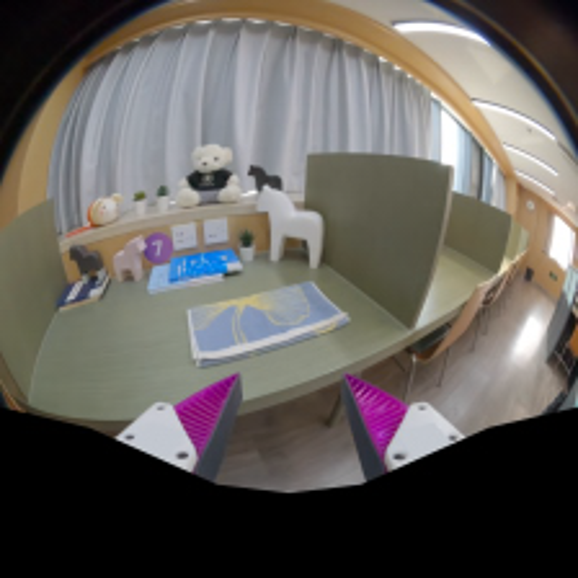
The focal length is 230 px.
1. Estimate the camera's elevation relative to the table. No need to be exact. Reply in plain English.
The camera is 33 centimeters above the table.
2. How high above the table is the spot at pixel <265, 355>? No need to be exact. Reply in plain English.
Relative to the table, the height of the spot at pixel <265, 355> is 0 centimeters.
